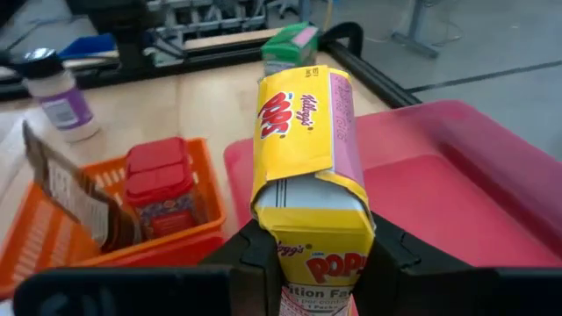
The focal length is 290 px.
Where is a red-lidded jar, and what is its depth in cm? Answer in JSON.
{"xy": [161, 192], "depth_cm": 19.4}
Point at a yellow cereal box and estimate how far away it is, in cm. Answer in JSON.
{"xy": [309, 196], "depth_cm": 7.9}
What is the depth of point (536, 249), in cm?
23.3
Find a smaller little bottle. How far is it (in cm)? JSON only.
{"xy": [49, 82], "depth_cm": 33.2}
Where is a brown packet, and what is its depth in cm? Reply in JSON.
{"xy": [67, 184], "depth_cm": 18.5}
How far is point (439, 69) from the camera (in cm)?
230.2
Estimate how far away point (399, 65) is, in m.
2.408
